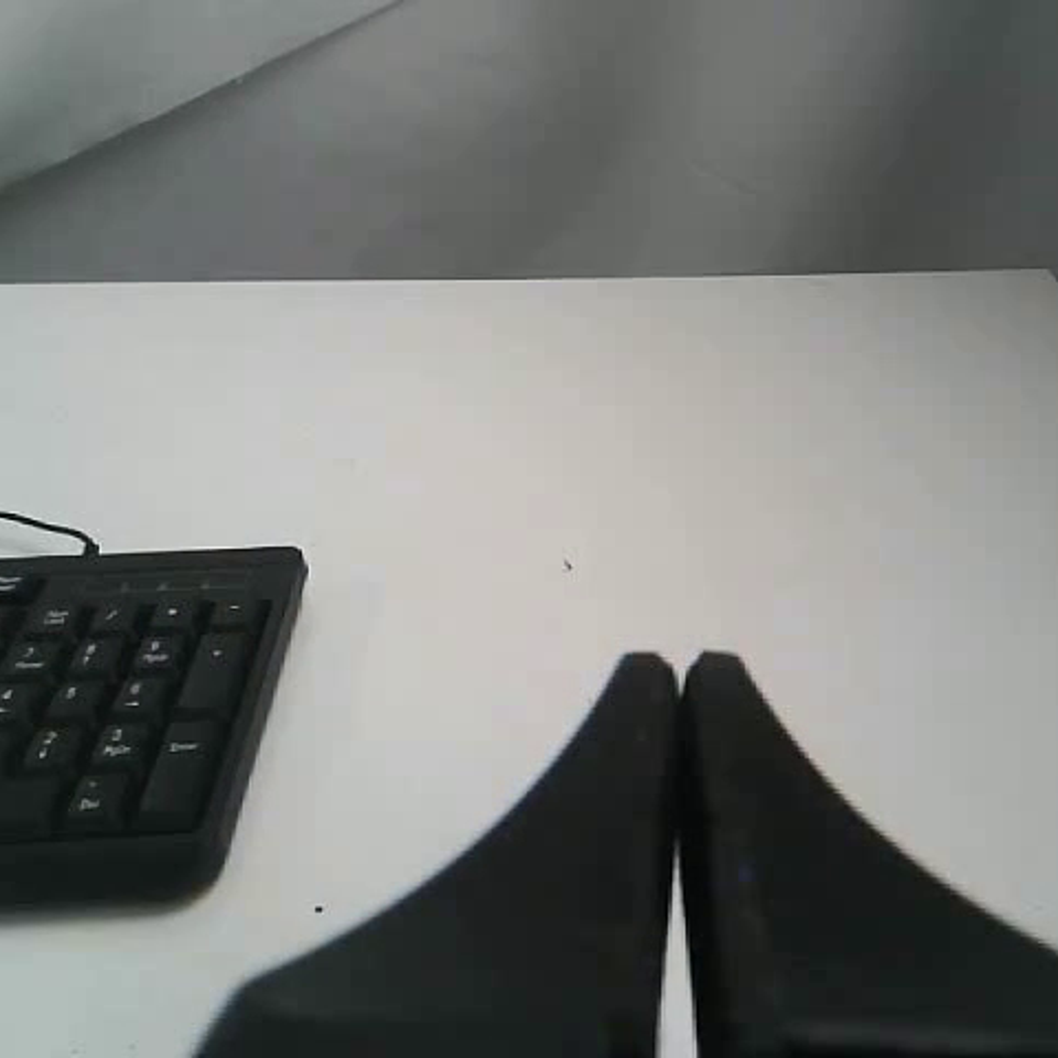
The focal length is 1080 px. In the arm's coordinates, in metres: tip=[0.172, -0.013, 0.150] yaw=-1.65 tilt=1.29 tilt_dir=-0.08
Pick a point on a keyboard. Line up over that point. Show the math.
Keyboard: pixel (117, 671)
Spot straight below the gripper: below the image
Gap right in the image ≈ -0.176 m
Gap up in the image ≈ 0.176 m
Image right, in the arm's axes = (cos(yaw), sin(yaw)) = (cos(-1.65), sin(-1.65)) = (-0.079, -0.997)
Image up, in the arm's axes = (-sin(yaw), cos(yaw)) = (0.997, -0.079)
Move = gap right × image right + gap up × image up = -0.176 × (-0.079, -0.997) + 0.176 × (0.997, -0.079) = (0.189, 0.162) m
New position = tip + move = (0.172, -0.013) + (0.189, 0.162) = (0.361, 0.149) m
Length of the move = √(0.189² + 0.162²) = 0.249 m
Lined up to begin with (within 0.02 m)? 0.249 ≥ 0.02, so no
